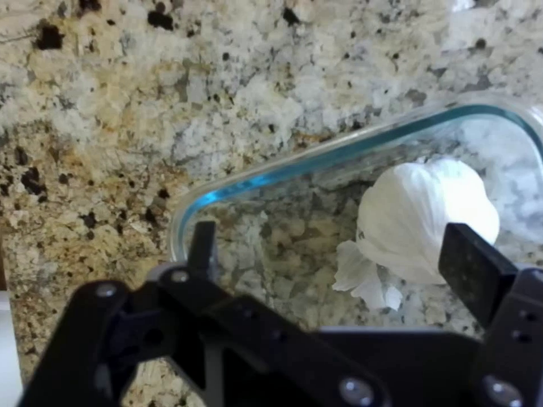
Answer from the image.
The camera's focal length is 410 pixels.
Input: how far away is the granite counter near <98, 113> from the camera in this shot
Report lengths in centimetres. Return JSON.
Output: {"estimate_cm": 25.9}
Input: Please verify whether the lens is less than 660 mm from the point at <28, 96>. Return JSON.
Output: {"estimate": true}
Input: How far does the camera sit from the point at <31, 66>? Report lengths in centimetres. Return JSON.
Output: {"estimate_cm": 26.5}
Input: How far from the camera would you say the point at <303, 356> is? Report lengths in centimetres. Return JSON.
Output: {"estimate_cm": 7.8}
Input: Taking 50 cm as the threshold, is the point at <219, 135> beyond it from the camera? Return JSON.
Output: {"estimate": false}
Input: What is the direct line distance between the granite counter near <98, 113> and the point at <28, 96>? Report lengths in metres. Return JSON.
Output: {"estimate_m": 0.054}
